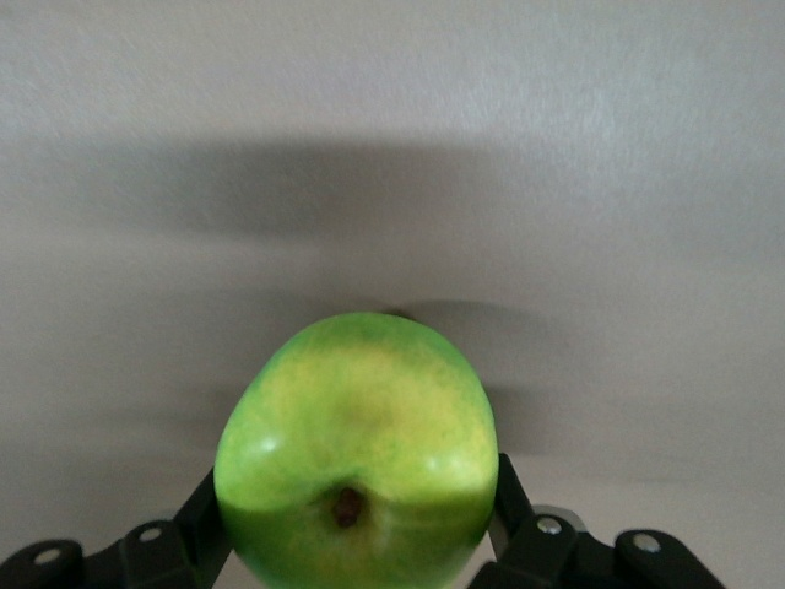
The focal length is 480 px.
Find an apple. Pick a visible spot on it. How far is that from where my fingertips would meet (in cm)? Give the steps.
Where the fingertips would meet: at (364, 469), depth ≈ 16.4 cm
Apple: at (358, 454), depth ≈ 11.0 cm
Forward = object depth - fingertip depth = 11.0 - 16.4 = -5.4 cm
Right of the fingertips ≈ 0.2 cm
Down from the fingertips ≈ -2.3 cm
Distance = √(forward² + right² + down²) = √((-5.4)² + 0.2² + (-2.3)²) = 5.9 cm
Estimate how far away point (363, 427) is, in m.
0.111
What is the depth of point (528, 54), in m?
0.138
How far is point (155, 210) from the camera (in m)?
0.161
